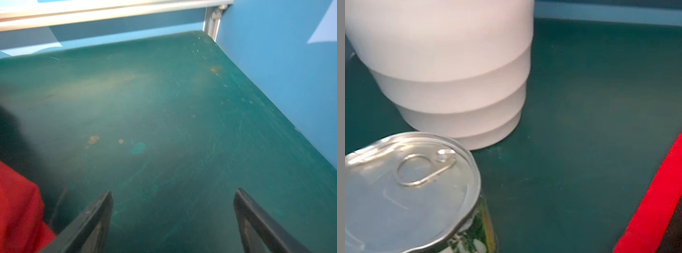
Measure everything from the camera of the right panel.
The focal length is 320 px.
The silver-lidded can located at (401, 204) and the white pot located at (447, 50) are 8.3 cm apart.
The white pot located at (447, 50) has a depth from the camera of 19.7 cm.
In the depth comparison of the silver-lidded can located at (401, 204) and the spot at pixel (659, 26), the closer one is the silver-lidded can located at (401, 204).
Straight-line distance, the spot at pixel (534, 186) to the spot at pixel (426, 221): 9.9 cm.
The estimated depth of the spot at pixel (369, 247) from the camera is 14.1 cm.
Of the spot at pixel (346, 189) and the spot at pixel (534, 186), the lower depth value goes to the spot at pixel (346, 189).
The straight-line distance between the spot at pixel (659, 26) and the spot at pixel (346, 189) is 36.8 cm.
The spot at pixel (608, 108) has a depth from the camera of 28.5 cm.
